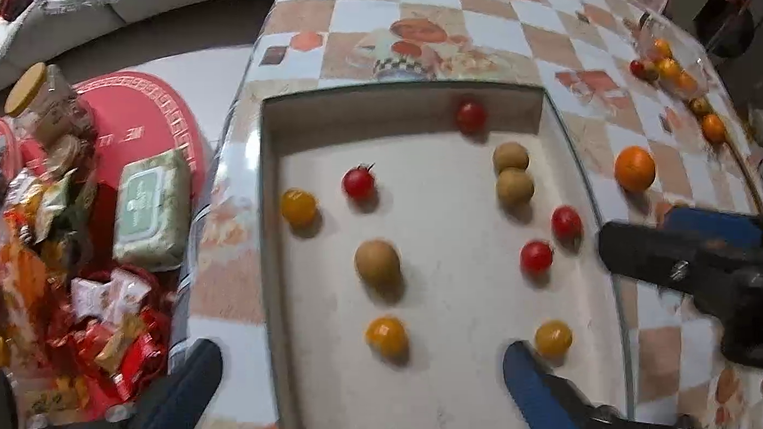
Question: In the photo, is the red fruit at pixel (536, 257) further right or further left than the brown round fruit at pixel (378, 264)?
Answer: Right

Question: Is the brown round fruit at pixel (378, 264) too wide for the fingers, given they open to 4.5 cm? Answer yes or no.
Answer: No

